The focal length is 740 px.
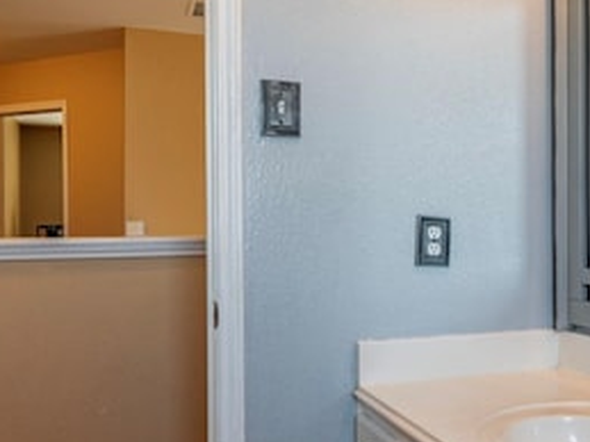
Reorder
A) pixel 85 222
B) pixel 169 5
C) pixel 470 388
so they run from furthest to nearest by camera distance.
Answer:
pixel 85 222
pixel 169 5
pixel 470 388

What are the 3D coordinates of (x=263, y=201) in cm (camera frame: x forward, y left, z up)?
(160, 6, 4)

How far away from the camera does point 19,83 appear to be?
230 inches

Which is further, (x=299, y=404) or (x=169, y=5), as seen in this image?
(x=169, y=5)

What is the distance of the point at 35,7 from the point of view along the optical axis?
14.4 ft

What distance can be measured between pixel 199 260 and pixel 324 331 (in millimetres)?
1303

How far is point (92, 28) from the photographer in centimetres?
482

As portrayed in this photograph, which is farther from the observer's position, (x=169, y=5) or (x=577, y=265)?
(x=169, y=5)

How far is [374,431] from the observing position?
4.92 feet

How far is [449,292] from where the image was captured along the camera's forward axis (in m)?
1.67

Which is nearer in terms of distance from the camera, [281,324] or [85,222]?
[281,324]

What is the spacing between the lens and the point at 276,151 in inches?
63.1

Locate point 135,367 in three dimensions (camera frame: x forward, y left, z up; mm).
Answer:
(2811, 543, -525)

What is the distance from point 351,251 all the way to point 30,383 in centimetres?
155

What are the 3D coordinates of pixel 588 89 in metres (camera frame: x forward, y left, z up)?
(1.59, -0.66, 0.30)

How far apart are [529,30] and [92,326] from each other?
183 cm

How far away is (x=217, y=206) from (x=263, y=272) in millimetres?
166

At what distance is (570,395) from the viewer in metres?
1.41

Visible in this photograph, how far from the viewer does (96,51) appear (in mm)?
5333

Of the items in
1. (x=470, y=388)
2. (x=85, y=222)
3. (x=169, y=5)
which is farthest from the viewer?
(x=85, y=222)

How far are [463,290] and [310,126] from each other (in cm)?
51

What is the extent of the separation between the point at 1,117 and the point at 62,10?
190 centimetres

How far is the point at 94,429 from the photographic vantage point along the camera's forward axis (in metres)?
2.78
